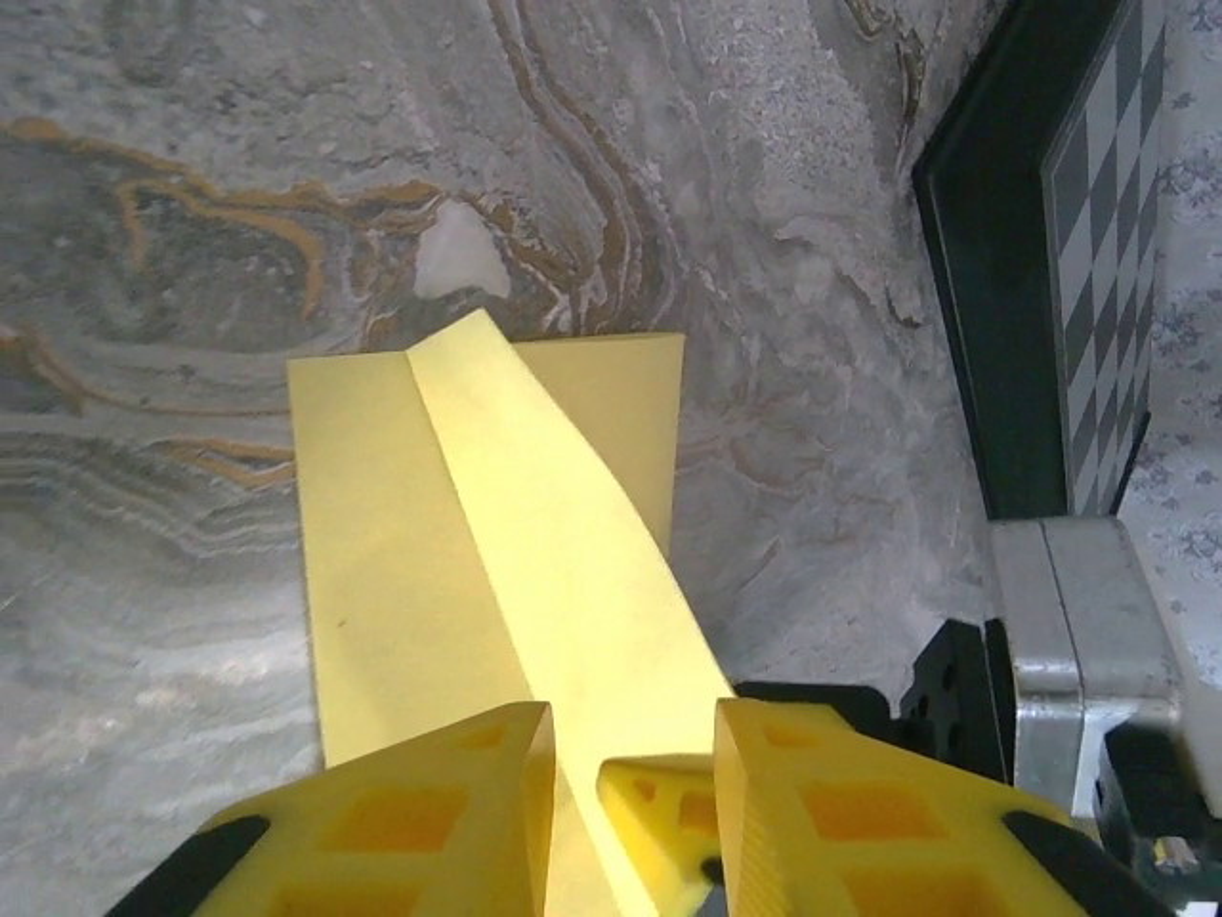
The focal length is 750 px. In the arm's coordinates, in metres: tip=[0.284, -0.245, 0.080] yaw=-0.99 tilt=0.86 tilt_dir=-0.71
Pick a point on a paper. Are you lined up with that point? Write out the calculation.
Paper: at (485, 572)
Going straight down, the gripper lands at: (358, 594)
Error right in the image: about 0.029 m
Error up in the image: about -0.005 m (as if seen from straight overhead; perspective puts the point's pixel above the landing spot)
Image right, in the arm's axes = (cos(yaw), sin(yaw)) = (cos(-0.99), sin(-0.99)) = (0.549, -0.836)
Image up, in the arm's axes = (-sin(yaw), cos(yaw)) = (0.836, 0.549)
Move = error right * image right + error up * image up = 0.029 * (0.549, -0.836) + (-0.005) * (0.836, 0.549) = (0.012, -0.027) m
Goal = tip + move = (0.284, -0.245) + (0.012, -0.027) = (0.296, -0.272) m
Length of the move = sqrt(0.012^2 + (-0.027)^2) = 0.030 m
Lined up (within 0.02 m)? 0.030 >= 0.02, so no
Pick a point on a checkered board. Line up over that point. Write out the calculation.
Checkered board: at (1100, 167)
Going straight down, the gripper lands at: (358, 594)
Error right in the image: about 0.316 m
Error up in the image: about 0.100 m
Image right, in the arm's axes = (cos(yaw), sin(yaw)) = (cos(-0.99), sin(-0.99)) = (0.549, -0.836)
Image up, in the arm's axes = (-sin(yaw), cos(yaw)) = (0.836, 0.549)
Move = error right * image right + error up * image up = 0.316 * (0.549, -0.836) + 0.100 * (0.836, 0.549) = (0.257, -0.209) m
Goal = tip + move = (0.284, -0.245) + (0.257, -0.209) = (0.541, -0.454) m
Length of the move = sqrt(0.257^2 + (-0.209)^2) = 0.331 m
Already lined up (within 0.02 m)? 0.331 >= 0.02, so no
